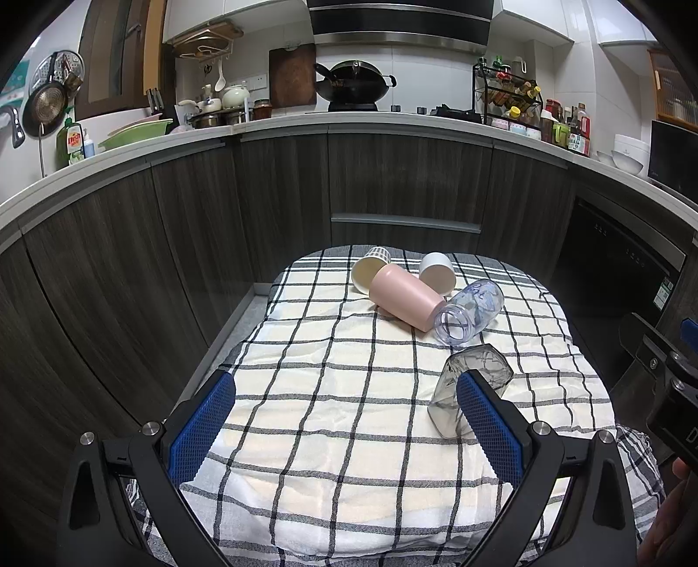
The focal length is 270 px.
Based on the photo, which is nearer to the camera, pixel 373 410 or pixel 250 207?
pixel 373 410

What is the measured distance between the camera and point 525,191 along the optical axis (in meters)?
0.806

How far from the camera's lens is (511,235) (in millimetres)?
921

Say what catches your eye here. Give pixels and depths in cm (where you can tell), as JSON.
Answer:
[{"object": "pink cup", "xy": [404, 296], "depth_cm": 39.0}, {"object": "ribbed paper cup", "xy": [370, 266], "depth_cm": 45.8}, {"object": "checked cloth", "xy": [331, 392], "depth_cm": 31.2}, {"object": "smoky grey clear cup", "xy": [448, 400]}, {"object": "white cup", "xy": [437, 273], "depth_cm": 44.6}]

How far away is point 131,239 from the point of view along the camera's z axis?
487mm

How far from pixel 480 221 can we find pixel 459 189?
15.6 centimetres

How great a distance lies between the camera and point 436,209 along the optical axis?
0.929 m

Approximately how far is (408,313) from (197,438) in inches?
13.74

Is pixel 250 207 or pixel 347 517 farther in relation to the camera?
pixel 250 207

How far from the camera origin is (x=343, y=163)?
0.876 metres

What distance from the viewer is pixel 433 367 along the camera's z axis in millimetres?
343

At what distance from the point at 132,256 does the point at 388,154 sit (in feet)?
2.788

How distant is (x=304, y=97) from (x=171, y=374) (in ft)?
4.732

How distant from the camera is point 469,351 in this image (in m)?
0.242

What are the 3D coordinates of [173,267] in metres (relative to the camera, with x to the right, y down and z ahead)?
(-0.507, -0.085, 0.670)

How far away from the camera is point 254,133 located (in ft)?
2.727

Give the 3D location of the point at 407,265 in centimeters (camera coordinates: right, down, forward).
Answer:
(13.3, -6.7, 56.8)
